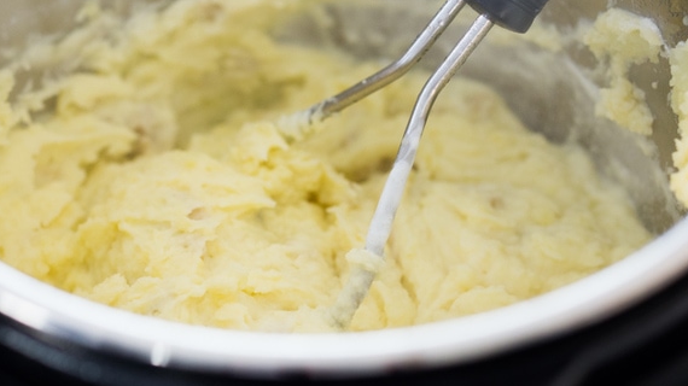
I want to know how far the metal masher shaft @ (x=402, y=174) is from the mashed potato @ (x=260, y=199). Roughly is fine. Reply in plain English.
roughly 4 cm
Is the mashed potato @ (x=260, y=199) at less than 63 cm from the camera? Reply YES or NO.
YES.
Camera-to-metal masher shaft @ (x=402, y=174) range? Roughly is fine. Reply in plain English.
32 cm, roughly.
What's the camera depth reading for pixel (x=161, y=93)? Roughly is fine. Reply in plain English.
Around 38 cm.
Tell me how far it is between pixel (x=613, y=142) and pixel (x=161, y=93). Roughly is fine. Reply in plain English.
I get 13 cm.
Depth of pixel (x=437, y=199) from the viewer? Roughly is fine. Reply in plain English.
Estimated at 35 cm.
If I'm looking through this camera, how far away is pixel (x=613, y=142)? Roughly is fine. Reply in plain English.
Its depth is about 35 cm.
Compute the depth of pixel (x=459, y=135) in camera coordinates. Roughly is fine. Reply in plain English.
The camera is 37 cm from pixel (x=459, y=135).
